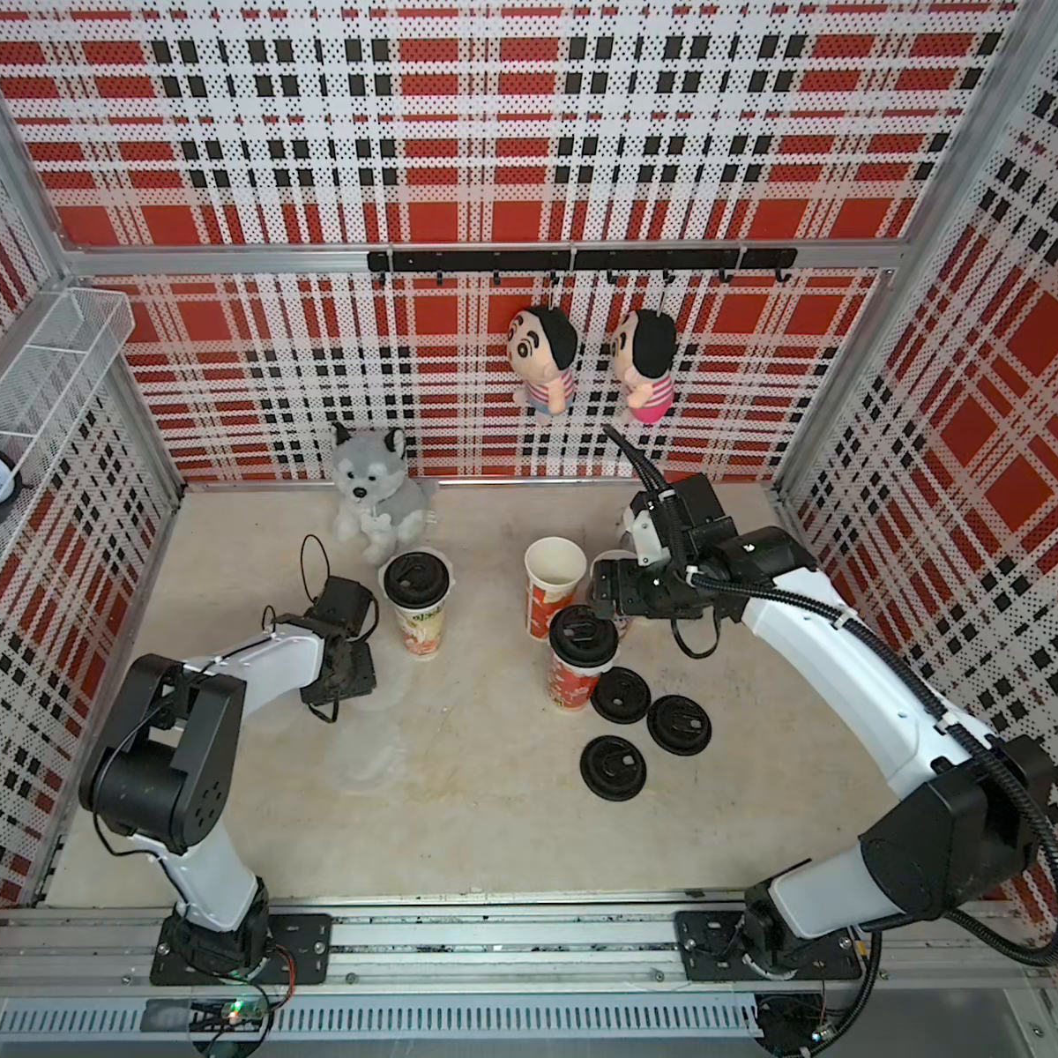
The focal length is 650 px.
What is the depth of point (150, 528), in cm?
121.2
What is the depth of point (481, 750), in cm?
90.1
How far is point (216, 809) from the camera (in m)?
0.50
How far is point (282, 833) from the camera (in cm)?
84.6
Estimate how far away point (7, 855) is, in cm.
81.2
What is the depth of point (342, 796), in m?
0.86
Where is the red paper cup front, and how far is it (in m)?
(571, 692), 0.875 m
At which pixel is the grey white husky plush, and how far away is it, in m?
(381, 503), 1.040 m
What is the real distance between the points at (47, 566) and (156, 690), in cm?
52.9
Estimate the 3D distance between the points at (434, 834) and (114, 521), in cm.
72.2
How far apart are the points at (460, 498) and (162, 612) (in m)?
0.55
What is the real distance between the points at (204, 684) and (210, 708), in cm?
3.9
